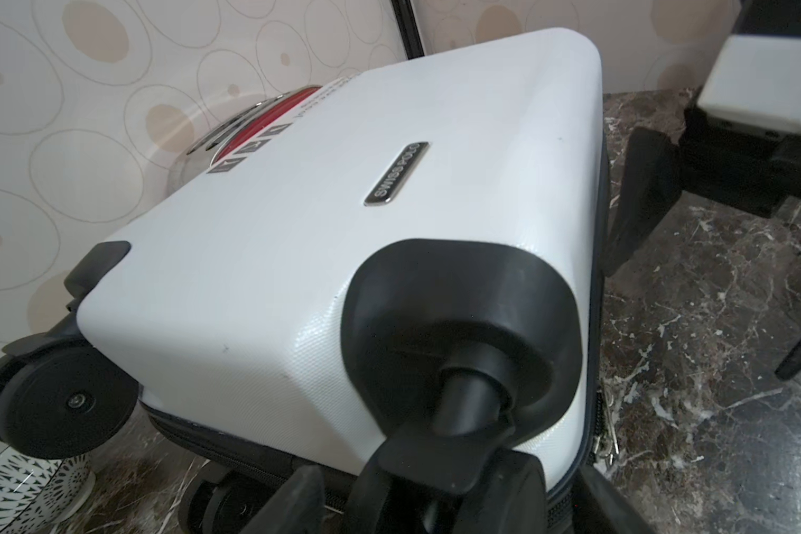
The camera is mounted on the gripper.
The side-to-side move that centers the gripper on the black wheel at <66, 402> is twenty-one centimetres left.
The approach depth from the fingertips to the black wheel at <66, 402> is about nine centimetres.
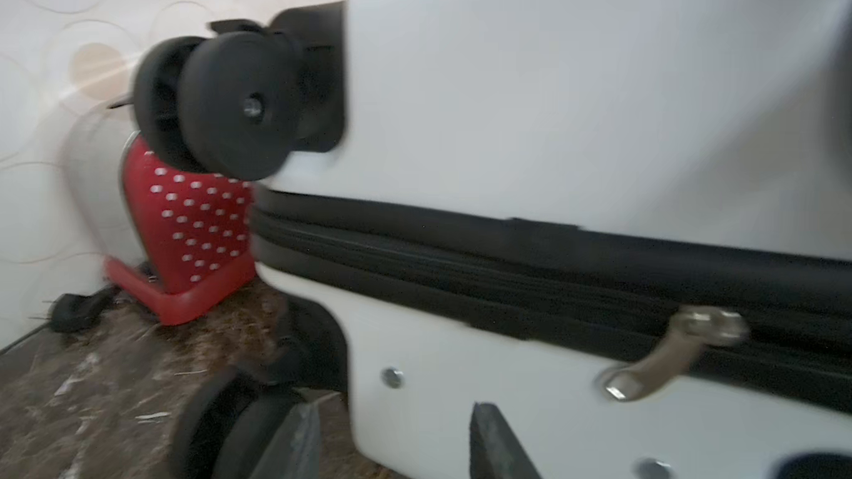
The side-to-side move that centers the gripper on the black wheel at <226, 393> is eight centimetres left.
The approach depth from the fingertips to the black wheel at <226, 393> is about eight centimetres.
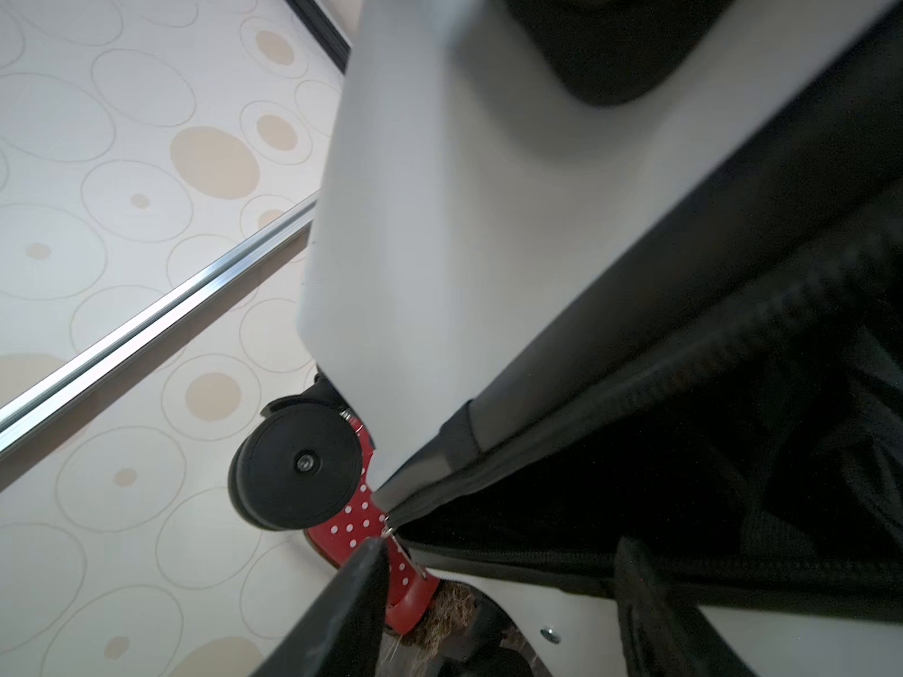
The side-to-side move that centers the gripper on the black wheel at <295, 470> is eleven centimetres left.
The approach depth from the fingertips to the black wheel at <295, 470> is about eight centimetres.
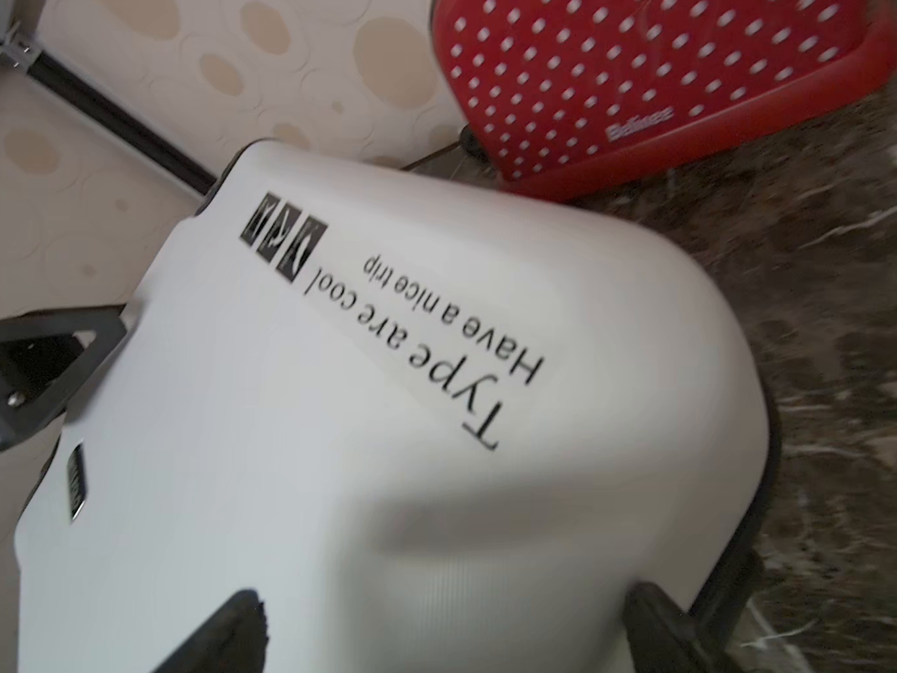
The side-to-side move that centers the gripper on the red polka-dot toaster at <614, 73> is eleven centimetres right.
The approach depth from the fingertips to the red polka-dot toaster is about twenty-eight centimetres.
